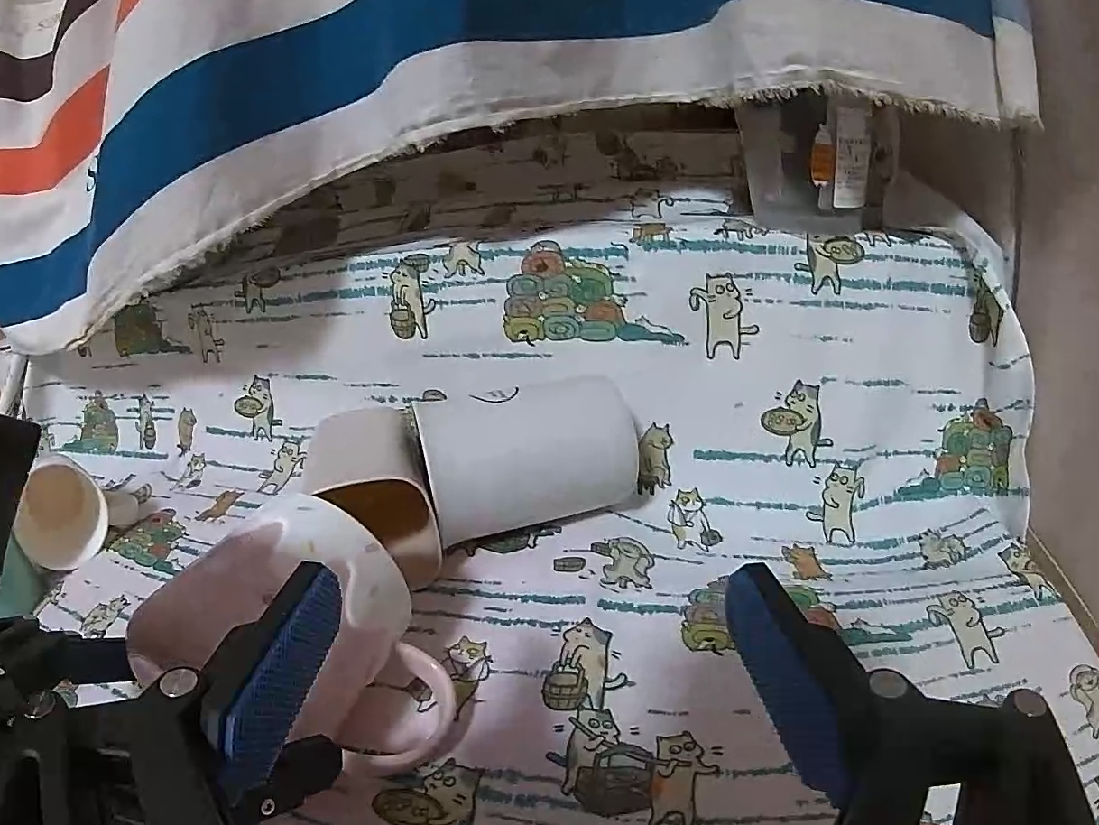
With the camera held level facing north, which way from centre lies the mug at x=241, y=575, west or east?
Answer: west
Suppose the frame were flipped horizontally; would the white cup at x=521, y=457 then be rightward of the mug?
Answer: no
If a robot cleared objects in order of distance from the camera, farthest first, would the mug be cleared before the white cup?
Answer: no
